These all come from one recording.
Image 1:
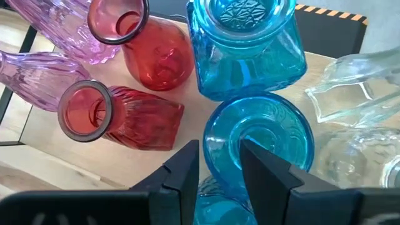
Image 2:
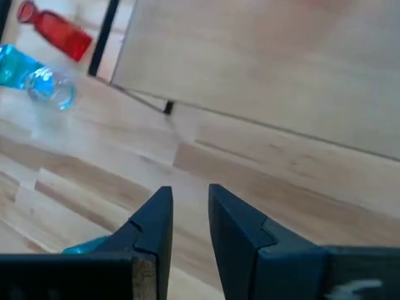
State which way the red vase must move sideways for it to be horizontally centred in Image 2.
right

